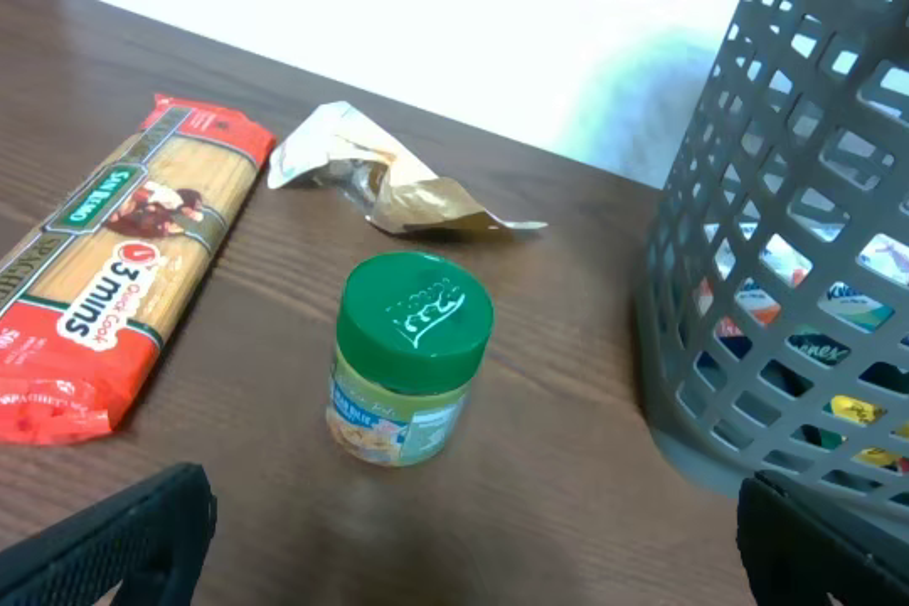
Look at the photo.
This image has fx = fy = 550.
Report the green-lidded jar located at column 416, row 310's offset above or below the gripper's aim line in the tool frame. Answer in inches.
down 1.2 in

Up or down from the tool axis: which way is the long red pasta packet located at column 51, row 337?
down

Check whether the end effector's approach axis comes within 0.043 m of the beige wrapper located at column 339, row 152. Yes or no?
no

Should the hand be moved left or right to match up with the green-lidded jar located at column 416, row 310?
left

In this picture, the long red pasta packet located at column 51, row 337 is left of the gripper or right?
left

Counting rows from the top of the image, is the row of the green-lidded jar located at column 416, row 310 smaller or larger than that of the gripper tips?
smaller

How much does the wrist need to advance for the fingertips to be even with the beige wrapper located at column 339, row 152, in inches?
around 13.5 in

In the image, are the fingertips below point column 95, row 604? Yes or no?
no

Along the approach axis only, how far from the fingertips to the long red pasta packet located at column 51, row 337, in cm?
around 13.2 cm

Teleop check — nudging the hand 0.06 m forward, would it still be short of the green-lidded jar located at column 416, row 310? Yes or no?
yes

